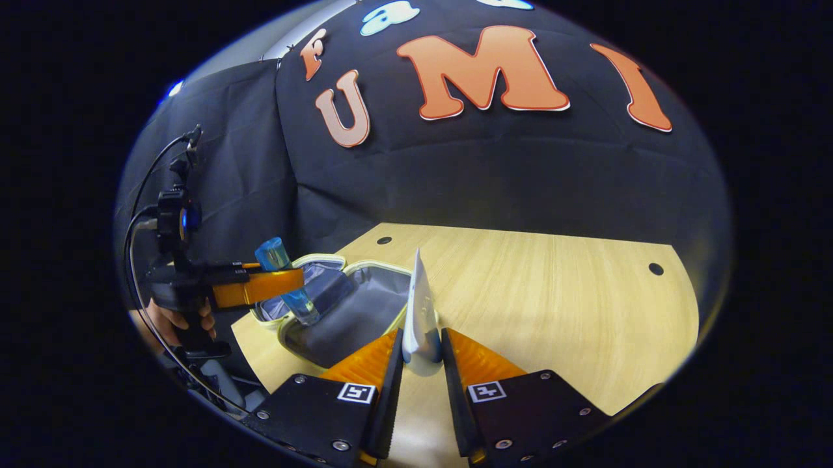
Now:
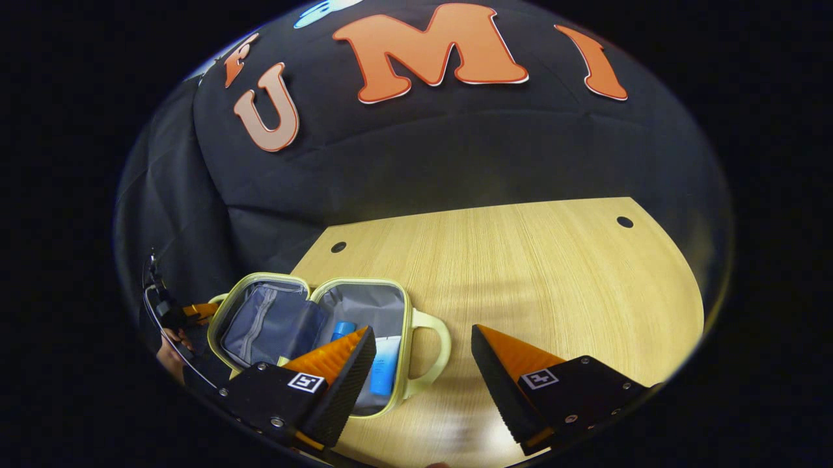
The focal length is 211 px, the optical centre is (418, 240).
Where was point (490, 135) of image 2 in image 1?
[533, 161]
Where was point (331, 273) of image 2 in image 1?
[369, 258]
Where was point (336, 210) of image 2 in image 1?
[390, 209]
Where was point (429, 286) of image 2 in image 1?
[445, 288]
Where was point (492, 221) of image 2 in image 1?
[525, 244]
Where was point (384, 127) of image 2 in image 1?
[441, 143]
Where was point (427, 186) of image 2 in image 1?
[473, 201]
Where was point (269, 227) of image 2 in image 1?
[329, 212]
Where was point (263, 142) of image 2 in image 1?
[338, 137]
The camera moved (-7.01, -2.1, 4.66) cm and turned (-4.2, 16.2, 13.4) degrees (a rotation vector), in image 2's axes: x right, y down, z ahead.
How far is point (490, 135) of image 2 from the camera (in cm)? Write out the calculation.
Same point in image 1: (533, 161)
Lens distortion: too large to triangulate
Depth ≈ 39.1 cm
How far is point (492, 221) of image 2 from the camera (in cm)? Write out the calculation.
Same point in image 1: (525, 244)
Lens distortion: too large to triangulate
Depth ≈ 52.8 cm
